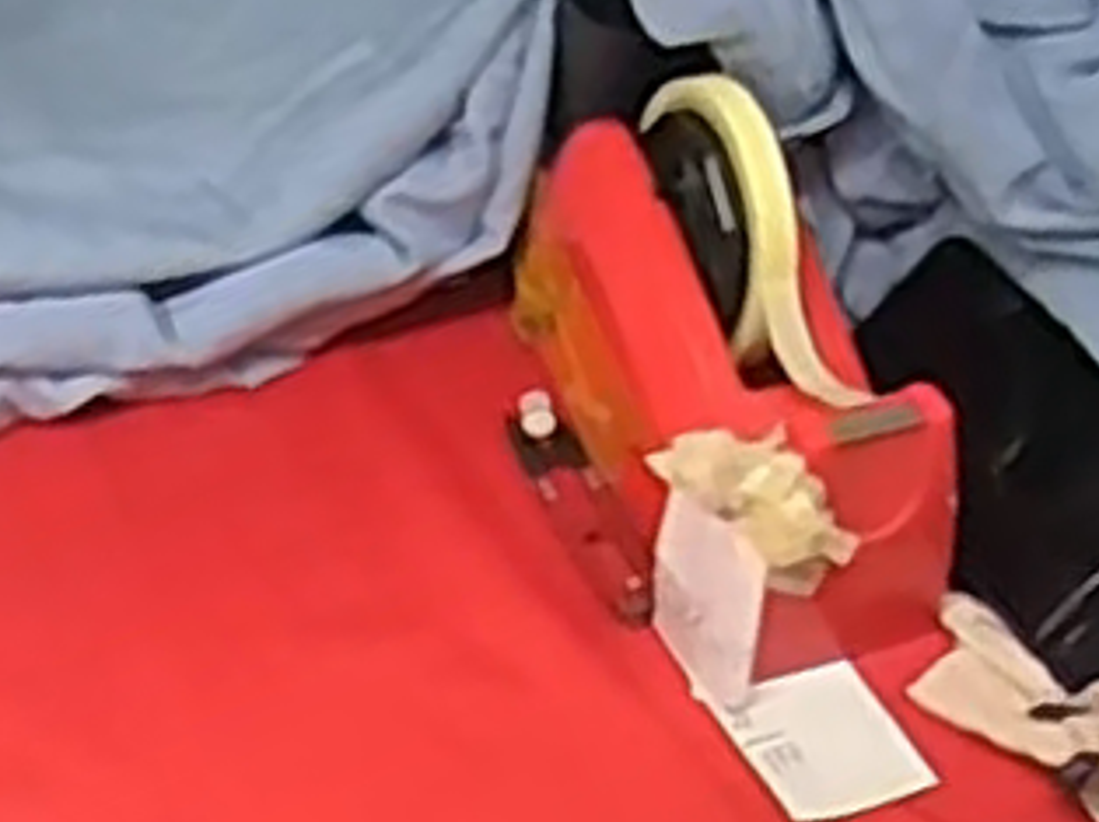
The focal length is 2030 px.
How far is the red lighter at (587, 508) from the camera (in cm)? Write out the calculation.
Edge pixels: (517, 400), (650, 621)
Physical size: about 8.7 cm
Apparent size = sqrt((650 - 517)^2 + (621 - 400)^2) = 258 px
Distance = focal length * physical size / apparent size = 2030 * 8.7 / 258 = 68.5 cm
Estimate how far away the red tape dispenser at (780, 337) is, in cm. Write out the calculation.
Edge pixels: (577, 125), (902, 647)
Physical size: about 19.9 cm
Apparent size = sqrt((902 - 577)^2 + (647 - 125)^2) = 615 px
Distance = focal length * physical size / apparent size = 2030 * 19.9 / 615 = 65.7 cm
